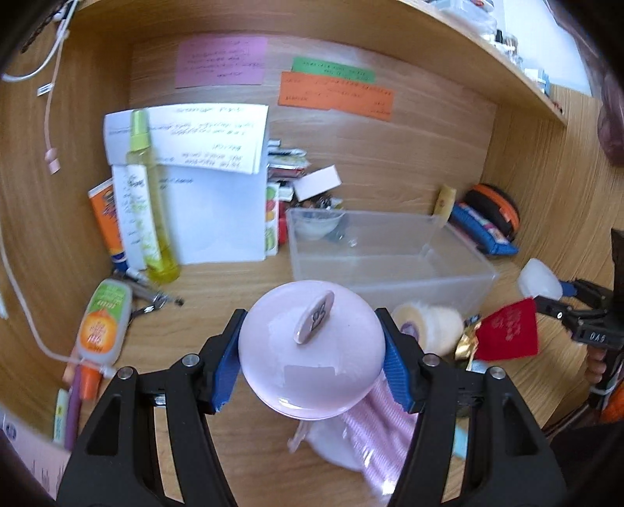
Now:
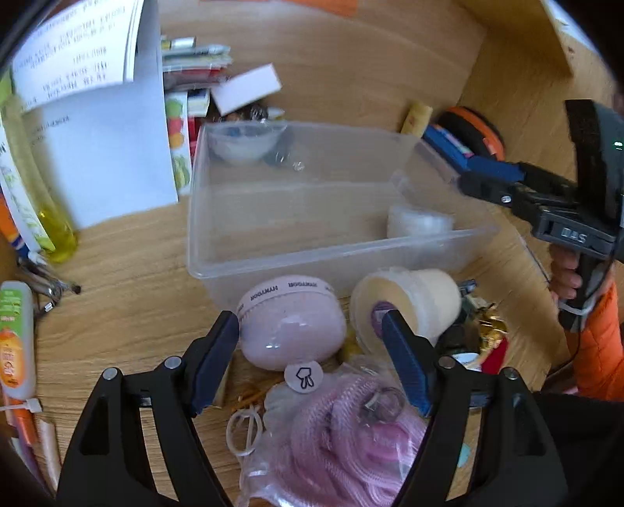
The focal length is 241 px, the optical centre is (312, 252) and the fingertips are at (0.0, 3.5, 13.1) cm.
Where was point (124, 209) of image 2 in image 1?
[221, 258]
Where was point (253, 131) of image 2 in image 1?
[321, 215]
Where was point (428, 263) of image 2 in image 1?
[443, 300]
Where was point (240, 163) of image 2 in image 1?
[311, 238]
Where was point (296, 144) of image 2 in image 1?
[351, 226]
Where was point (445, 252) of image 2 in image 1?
[456, 292]
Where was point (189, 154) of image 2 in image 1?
[277, 227]
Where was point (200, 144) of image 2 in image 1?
[289, 221]
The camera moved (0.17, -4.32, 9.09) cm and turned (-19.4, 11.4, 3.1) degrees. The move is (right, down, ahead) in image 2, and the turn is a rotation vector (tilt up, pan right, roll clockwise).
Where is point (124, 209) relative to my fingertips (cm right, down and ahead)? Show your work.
In image 1: (221, 258)
Lens distortion: too large to triangulate
Estimated depth ≈ 19.0 cm
Right of the camera ≈ -19.5 cm
Down from the camera ≈ -4.5 cm
Offset = (right, down, depth) - fingertips = (-19.5, -4.5, 19.0) - (0.0, 3.5, 13.1) = (-19.5, -8.0, 5.9) cm
Would the fingertips close on that exact spot? no
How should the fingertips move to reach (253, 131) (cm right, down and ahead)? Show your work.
In image 1: (321, 215)
Lens distortion: too large to triangulate
Estimated depth ≈ 21.0 cm
Right of the camera ≈ -5.9 cm
Down from the camera ≈ -11.9 cm
Offset = (right, down, depth) - fingertips = (-5.9, -11.9, 21.0) - (0.0, 3.5, 13.1) = (-5.9, -15.4, 7.9) cm
Would the fingertips close on that exact spot? no
